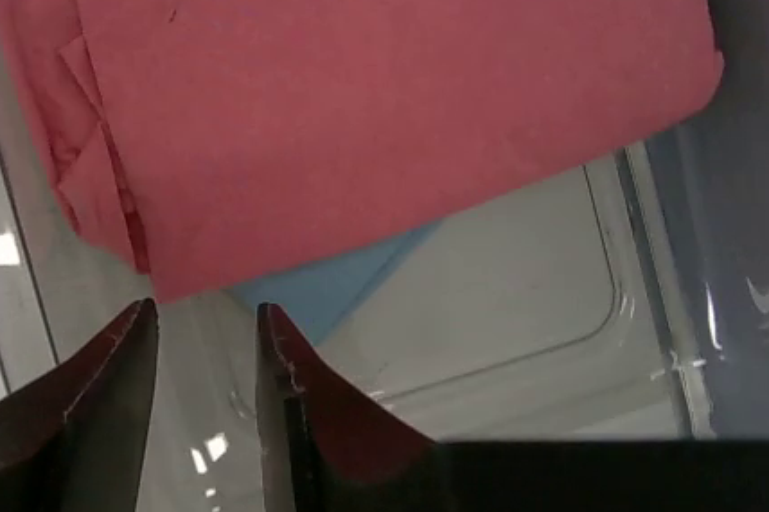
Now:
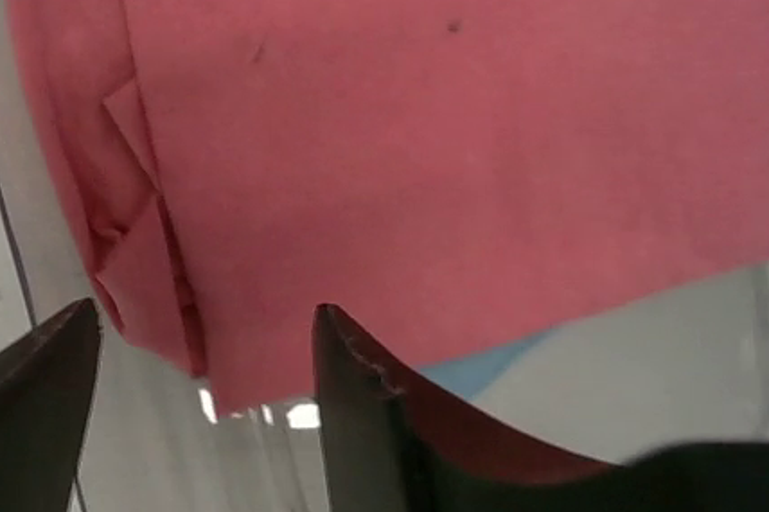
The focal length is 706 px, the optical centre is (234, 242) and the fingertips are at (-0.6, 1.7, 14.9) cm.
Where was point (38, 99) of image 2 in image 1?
[10, 49]
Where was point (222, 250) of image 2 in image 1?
[157, 159]
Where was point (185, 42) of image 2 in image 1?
[119, 7]
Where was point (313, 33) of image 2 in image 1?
out of view
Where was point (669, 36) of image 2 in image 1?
out of view
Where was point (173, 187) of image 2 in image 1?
[114, 117]
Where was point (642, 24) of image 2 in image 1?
out of view
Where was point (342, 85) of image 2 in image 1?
[237, 36]
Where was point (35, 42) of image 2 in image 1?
[7, 7]
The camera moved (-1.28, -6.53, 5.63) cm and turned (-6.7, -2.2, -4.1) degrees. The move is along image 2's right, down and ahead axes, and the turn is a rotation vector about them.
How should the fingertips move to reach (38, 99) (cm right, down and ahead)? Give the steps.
In image 1: (10, 49)
Lens distortion: small
Without the rotation = (10, 49) rotated by (6.7, 2.2, 4.1) degrees = (49, -56)
Disparity in y = -56 - 99 = -155 px
Pixels from centre = -56 - 242 = -298 px
Depth = (focal length * move down - pixels from centre * move ahead) / disparity = (706 * (-6.53) - (-298) * 5.63) / (-155) = (-4610.18 - (-1677.74)) / (-155) = -2932.44 / (-155) = 18.9 cm
Right of the camera = (x - centre x) * depth / focal length = (38 - 234) * 18.9 / 706 = -5.2 cm
Down from the camera = (y - centre y) * depth / focal length = (99 - 242) * 18.9 / 706 = -3.8 cm
From the fingertips = (right, down, depth) - fingertips = (-5.2, -3.8, 18.9) - (-0.6, 1.7, 14.9) = (-4.6, -5.5, 4.0) cm
If I closed now, would that point be between the fingertips? no
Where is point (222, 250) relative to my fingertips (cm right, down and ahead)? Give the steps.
In image 1: (157, 159)
Lens distortion: small
Without the rotation = (157, 159) rotated by (6.7, 2.2, 4.1) degrees = (192, 70)
Disparity in y = 70 - 250 = -180 px
Pixels from centre = 70 - 242 = -172 px
Depth = (focal length * move down - pixels from centre * move ahead) / disparity = (706 * (-6.53) - (-172) * 5.63) / (-180) = (-4610.18 - (-968.36)) / (-180) = -3641.82 / (-180) = 20.2 cm
Right of the camera = (x - centre x) * depth / focal length = (222 - 234) * 20.2 / 706 = -0.3 cm
Down from the camera = (y - centre y) * depth / focal length = (250 - 242) * 20.2 / 706 = 0.2 cm
From the fingertips = (right, down, depth) - fingertips = (-0.3, 0.2, 20.2) - (-0.6, 1.7, 14.9) = (0.3, -1.5, 5.3) cm
If I closed now, would that point be between the fingertips? no
